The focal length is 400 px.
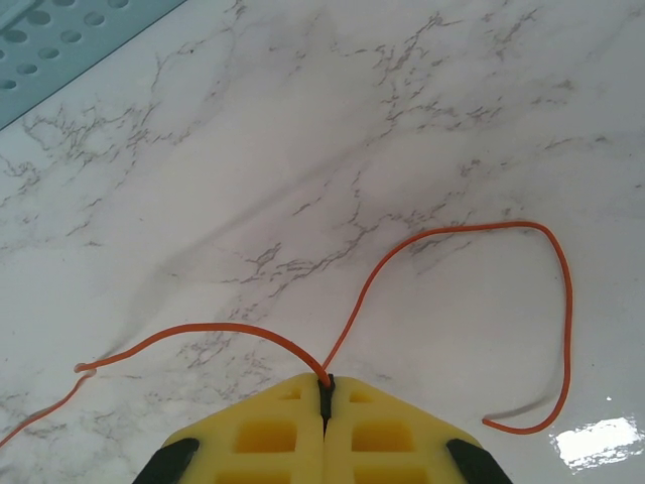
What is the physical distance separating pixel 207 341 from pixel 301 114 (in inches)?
4.32

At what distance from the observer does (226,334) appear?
178 mm

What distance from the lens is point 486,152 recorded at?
0.15 metres

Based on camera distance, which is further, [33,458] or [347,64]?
[33,458]

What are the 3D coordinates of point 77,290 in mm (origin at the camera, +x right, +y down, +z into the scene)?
(-127, 24, 205)

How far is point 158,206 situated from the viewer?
0.631 feet

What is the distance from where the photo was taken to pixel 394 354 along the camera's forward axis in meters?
0.16

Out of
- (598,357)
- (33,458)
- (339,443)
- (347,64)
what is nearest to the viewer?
(339,443)

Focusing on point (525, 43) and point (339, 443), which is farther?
point (525, 43)

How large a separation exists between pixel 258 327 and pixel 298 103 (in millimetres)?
99

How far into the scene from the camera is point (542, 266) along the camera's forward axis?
0.465ft

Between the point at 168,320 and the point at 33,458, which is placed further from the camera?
the point at 33,458

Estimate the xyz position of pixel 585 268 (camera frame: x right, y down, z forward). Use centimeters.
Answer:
(9.2, 0.8, 13.8)

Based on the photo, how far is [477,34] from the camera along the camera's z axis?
153 millimetres

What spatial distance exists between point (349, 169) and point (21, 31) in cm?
15.4

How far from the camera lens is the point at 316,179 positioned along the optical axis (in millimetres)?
169

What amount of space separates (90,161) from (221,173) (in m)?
0.08

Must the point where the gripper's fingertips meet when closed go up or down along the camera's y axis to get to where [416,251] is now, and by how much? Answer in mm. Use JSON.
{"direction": "up", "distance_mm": 33}

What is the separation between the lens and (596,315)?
13.6 cm

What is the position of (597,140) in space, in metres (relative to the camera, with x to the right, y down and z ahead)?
(0.097, -0.037, 0.139)

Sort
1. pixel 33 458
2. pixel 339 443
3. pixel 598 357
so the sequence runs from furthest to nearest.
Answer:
pixel 33 458 → pixel 598 357 → pixel 339 443

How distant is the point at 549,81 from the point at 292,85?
0.10 metres

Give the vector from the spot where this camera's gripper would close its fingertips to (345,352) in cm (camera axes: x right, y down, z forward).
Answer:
(0.9, 0.8, 6.8)

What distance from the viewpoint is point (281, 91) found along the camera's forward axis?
0.18 metres

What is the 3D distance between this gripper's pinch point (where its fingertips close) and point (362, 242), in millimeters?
79

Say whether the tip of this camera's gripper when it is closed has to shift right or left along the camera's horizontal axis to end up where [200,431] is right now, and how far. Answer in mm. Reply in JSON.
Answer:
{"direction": "left", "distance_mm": 21}

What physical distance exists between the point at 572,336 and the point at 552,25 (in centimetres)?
11.3
